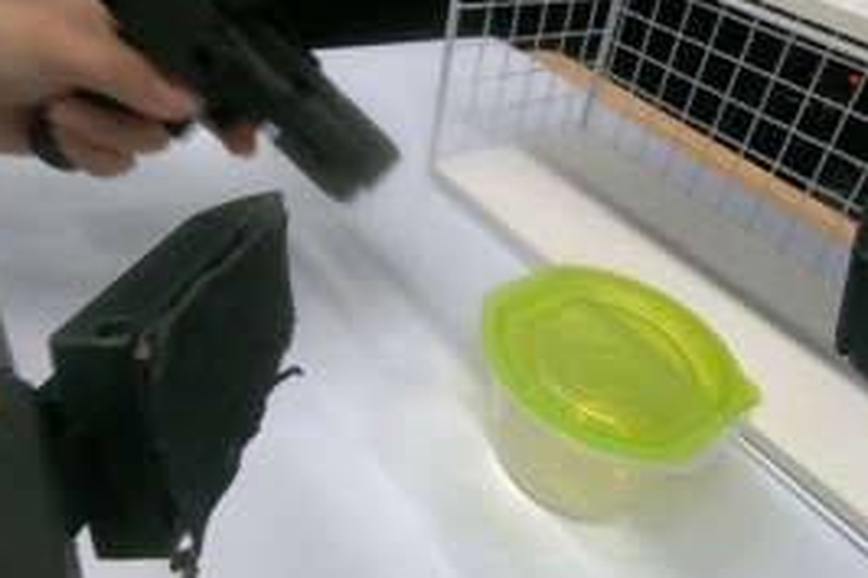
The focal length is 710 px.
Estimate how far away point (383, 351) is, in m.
0.348
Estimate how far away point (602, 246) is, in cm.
44.0
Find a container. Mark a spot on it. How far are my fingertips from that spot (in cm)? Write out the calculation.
Where the fingertips would meet: at (550, 243), depth ≈ 11.2 cm
Container: at (624, 390), depth ≈ 27.8 cm
Ahead = object depth − fingertip depth = 27.8 − 11.2 = 16.6 cm
Right of the fingertips ≈ 4.2 cm
Down from the fingertips ≈ 6.7 cm
Distance = √(ahead² + right² + down²) = √(16.6² + 4.2² + 6.7²) = 18.4 cm
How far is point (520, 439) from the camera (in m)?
0.279
